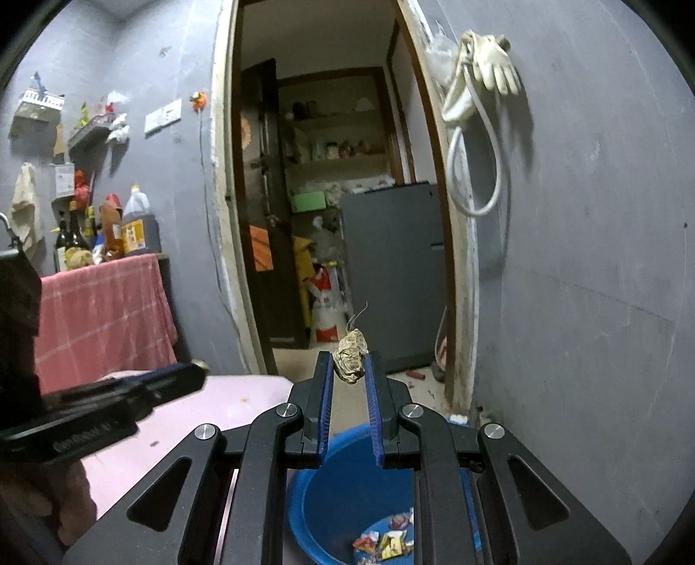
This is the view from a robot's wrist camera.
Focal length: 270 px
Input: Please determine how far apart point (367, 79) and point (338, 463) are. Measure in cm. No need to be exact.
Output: About 241 cm, straight-line.
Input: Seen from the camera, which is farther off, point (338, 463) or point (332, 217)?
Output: point (332, 217)
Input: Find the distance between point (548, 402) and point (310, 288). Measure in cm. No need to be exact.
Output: I get 146 cm.
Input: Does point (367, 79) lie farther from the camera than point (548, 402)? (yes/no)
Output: yes
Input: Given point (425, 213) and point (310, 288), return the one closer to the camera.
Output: Point (425, 213) sits closer.
